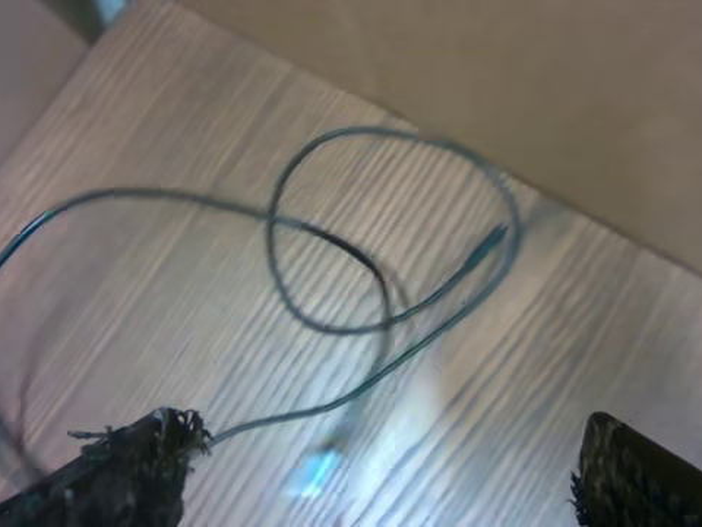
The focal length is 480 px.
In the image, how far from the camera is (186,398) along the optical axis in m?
0.34

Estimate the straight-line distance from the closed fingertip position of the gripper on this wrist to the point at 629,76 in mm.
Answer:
175

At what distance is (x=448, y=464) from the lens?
0.29 m

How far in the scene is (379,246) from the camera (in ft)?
1.08

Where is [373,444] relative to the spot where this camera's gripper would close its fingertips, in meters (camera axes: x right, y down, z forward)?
(0.007, 0.081, 0.210)

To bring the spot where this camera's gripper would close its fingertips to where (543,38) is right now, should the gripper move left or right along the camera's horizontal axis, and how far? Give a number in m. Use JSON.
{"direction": "right", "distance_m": 0.074}

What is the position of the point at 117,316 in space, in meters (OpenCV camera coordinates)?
(-0.169, 0.039, 0.360)

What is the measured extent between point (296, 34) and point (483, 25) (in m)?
0.16

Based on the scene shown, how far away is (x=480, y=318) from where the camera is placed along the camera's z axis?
30.6cm

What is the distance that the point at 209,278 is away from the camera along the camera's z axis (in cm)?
35.1

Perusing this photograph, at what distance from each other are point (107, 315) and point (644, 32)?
0.37m

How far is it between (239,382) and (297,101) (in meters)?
0.21

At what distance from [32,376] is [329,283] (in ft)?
0.75

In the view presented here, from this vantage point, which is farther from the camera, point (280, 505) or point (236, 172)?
point (236, 172)

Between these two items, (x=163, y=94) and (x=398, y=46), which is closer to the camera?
(x=398, y=46)

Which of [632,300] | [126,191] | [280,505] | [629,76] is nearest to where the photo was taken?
[629,76]

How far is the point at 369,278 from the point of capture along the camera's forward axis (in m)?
0.33

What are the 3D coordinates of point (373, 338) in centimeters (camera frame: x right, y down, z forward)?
(1.6, 5.0, 31.8)

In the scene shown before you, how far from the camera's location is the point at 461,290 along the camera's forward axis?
0.31m

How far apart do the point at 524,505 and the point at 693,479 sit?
250mm

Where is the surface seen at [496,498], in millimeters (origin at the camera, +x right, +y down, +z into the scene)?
(89, 143, 282)

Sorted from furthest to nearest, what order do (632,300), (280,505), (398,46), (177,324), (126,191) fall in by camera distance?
1. (126,191)
2. (177,324)
3. (280,505)
4. (632,300)
5. (398,46)

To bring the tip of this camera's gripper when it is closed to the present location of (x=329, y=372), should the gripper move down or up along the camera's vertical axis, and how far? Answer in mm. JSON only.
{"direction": "down", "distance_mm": 38}

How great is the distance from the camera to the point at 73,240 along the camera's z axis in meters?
0.38

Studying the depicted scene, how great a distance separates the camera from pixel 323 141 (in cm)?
35.5

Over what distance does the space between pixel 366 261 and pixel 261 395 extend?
0.378 ft

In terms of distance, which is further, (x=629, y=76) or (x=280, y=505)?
(x=280, y=505)
